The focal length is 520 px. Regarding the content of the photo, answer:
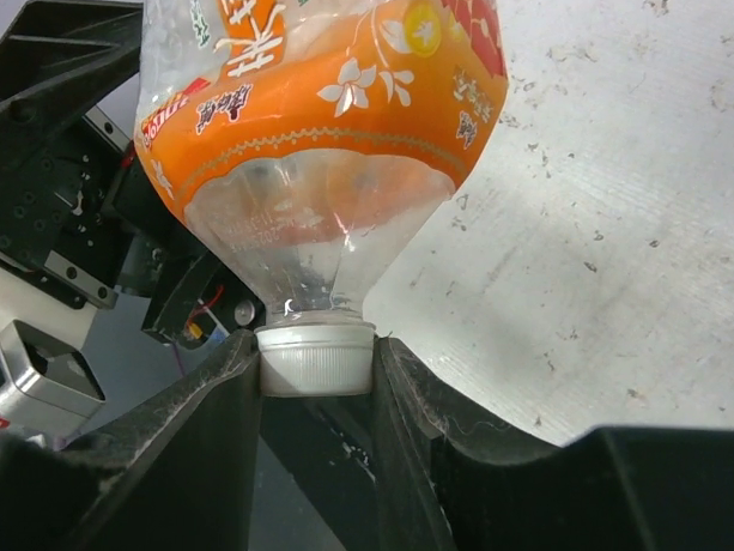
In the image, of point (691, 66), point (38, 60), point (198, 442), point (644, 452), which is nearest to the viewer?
point (644, 452)

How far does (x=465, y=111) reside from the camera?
0.13 m

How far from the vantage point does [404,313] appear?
1.599 ft

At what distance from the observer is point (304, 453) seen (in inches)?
20.27

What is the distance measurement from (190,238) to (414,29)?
18.8 centimetres

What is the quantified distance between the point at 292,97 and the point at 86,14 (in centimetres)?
15.1

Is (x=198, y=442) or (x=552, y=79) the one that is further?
(x=552, y=79)

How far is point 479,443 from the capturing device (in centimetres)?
7.0

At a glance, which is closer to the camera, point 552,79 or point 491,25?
point 491,25

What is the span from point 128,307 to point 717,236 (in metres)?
0.67

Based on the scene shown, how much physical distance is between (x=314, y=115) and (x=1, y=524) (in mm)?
99

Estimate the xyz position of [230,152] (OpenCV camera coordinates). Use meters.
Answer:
(-0.034, -0.030, 0.125)

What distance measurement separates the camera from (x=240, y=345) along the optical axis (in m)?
0.12

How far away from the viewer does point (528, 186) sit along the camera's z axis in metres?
0.45

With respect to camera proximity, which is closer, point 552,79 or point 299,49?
point 299,49

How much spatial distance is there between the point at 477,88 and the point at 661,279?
31.4cm

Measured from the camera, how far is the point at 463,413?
0.284ft

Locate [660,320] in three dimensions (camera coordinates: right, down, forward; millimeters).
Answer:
(205, 32, 380)

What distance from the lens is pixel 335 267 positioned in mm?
133

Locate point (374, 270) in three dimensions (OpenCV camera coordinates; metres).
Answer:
(0.002, -0.001, 0.141)

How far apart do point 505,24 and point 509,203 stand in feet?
0.55

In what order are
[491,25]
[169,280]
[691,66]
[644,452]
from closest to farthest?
[644,452] < [491,25] < [169,280] < [691,66]

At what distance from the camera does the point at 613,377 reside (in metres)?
0.39
